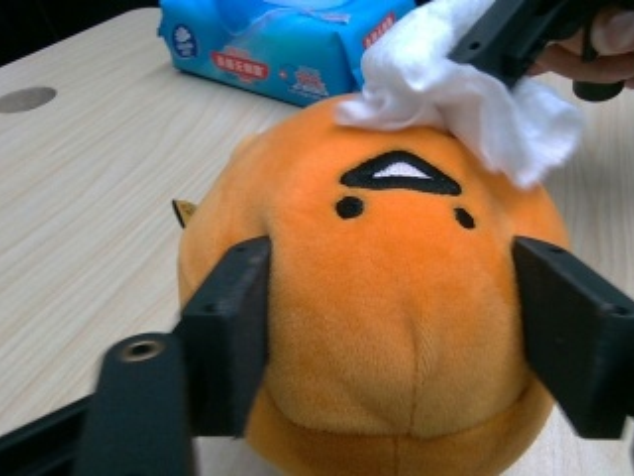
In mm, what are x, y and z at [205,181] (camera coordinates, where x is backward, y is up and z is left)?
(-281, 36, 70)

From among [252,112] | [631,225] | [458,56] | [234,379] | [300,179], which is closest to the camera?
[234,379]

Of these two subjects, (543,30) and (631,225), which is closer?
(543,30)

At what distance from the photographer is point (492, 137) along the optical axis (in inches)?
4.20

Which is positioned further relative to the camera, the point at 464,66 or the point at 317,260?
the point at 464,66

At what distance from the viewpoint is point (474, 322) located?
7.8 centimetres

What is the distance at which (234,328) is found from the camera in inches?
2.62

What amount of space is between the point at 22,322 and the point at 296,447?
18.5cm

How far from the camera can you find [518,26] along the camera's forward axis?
4.64 inches

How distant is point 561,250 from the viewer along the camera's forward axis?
3.26 inches

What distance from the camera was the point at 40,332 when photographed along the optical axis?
0.678 ft

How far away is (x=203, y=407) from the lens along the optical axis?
0.070m

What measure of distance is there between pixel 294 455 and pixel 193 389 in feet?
0.095

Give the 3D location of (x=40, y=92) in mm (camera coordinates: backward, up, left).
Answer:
(-398, 128, 241)

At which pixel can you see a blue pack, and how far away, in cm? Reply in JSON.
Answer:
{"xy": [272, 46], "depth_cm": 31.9}

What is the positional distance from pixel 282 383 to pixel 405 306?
0.027 metres

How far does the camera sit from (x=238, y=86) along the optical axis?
0.365m

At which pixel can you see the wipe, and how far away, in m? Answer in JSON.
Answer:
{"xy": [470, 98], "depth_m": 0.106}

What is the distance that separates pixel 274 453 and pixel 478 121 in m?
0.091
